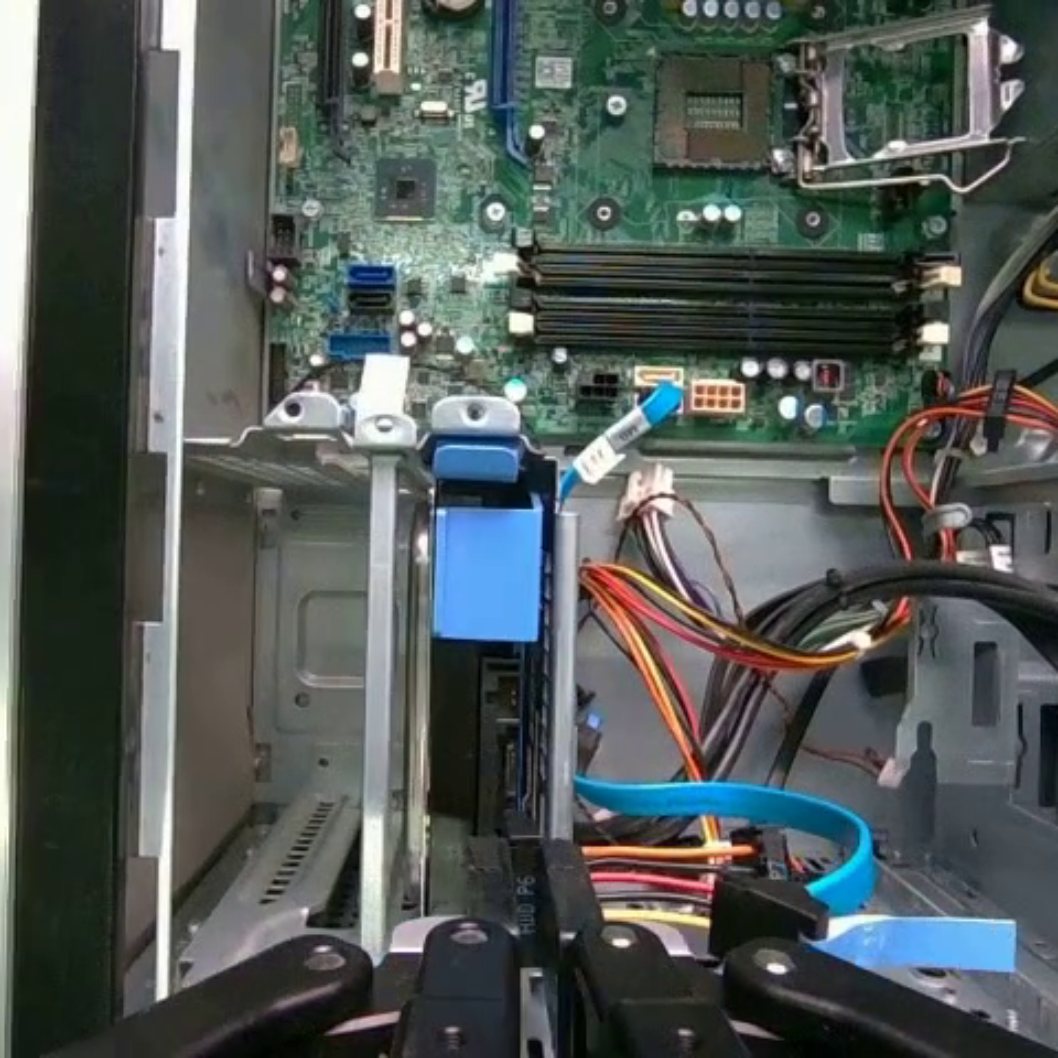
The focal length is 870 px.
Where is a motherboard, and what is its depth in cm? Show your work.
Location: (543, 199)
Edges: (272, 222), (948, 222)
Size in pixels = 948 − 272 = 676 px
Physical size ≈ 24.3 cm
Distance from the camera = focal length × physical size / size in pixels = 870 × 24.3 / 676 = 31.3 cm
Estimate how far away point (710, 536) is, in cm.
32.0
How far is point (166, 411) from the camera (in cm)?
16.5
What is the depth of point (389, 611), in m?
0.177
